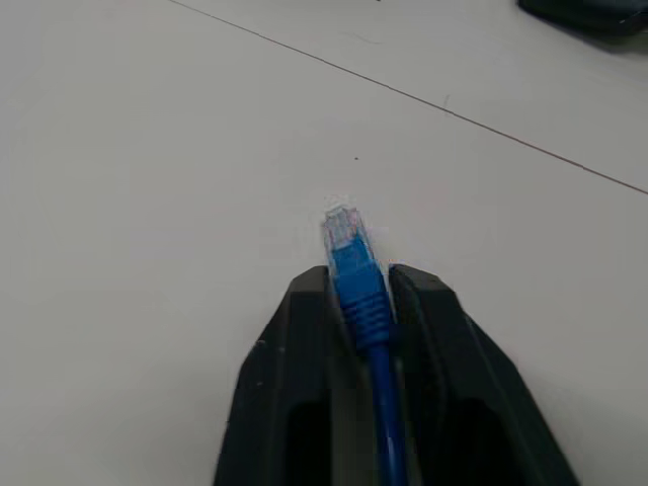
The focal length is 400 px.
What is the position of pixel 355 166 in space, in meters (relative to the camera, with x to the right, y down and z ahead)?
(0.013, -0.027, 0.142)

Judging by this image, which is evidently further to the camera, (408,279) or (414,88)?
(414,88)

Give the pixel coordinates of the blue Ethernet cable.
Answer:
(354, 265)

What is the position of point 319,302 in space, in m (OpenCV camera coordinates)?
(0.000, 0.011, 0.074)

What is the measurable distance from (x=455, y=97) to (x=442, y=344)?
14.1cm

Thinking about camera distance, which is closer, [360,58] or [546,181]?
[546,181]

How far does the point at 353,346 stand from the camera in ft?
0.30

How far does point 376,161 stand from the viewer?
14.5cm

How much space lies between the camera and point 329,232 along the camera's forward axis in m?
0.12

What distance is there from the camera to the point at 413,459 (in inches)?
3.11

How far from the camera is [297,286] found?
0.267ft

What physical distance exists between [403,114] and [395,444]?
129 millimetres

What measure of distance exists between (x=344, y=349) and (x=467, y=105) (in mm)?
129

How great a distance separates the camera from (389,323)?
0.292 ft

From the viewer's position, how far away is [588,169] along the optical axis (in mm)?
152

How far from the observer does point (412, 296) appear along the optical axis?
0.08 meters

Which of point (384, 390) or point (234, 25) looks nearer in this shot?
point (384, 390)
